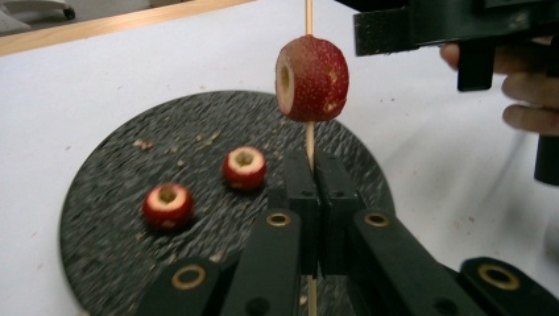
If the smaller red fruit located at (x=168, y=211) were picked up and set down at the red cored fruit located at (x=311, y=65), it would have traveled across the image to the right.
In this photo, the way the red cored fruit located at (x=311, y=65) must go, left or right, to reach the black plate located at (x=117, y=253) is left.
The depth of the red cored fruit located at (x=311, y=65) relative to the smaller red fruit located at (x=168, y=211), from the camera's perspective: closer.
Relative to the black plate located at (x=117, y=253), the red cored fruit located at (x=311, y=65) in camera depth is closer.
In image terms, the vertical direction the red cored fruit located at (x=311, y=65) must move to reach the smaller red fruit located at (x=168, y=211) is down.
For the black plate located at (x=117, y=253) versus the red cored fruit located at (x=311, y=65) in the camera frame, the vertical direction is down.
